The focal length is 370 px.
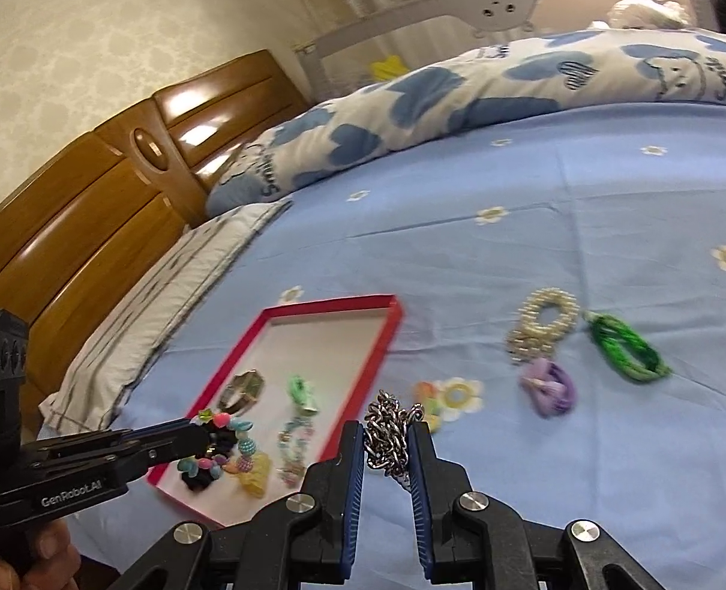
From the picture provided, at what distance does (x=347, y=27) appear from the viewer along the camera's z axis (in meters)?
1.429

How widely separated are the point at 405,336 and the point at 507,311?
0.109 meters

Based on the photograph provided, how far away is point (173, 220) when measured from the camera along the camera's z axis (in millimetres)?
1098

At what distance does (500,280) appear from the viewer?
38.4cm

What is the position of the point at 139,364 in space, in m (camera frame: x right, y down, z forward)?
(-0.425, 0.119, 0.599)

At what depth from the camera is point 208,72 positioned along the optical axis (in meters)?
1.263

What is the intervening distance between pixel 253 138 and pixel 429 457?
5.184 ft

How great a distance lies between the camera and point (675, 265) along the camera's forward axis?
0.278 meters

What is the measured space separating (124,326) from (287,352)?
0.489m

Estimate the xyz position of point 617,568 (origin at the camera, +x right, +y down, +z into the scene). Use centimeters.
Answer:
(4.7, 4.9, 4.2)

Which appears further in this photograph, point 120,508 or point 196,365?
point 196,365

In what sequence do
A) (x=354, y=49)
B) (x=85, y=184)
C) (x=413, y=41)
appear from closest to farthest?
(x=85, y=184) → (x=413, y=41) → (x=354, y=49)

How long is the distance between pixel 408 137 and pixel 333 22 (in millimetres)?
1153

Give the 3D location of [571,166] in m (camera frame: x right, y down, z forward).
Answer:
(0.333, -0.219, 0.509)

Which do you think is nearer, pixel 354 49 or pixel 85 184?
pixel 85 184

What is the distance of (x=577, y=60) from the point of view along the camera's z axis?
64.1 centimetres

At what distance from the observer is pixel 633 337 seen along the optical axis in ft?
0.790

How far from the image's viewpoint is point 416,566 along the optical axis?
0.187 metres

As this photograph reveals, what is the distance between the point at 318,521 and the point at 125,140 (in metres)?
1.332

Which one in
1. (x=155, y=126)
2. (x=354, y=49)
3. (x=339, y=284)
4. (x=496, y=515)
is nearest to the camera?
(x=496, y=515)

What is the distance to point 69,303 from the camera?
79.4cm

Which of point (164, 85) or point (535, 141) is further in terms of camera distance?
point (164, 85)

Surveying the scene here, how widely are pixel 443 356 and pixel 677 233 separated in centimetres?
31.4
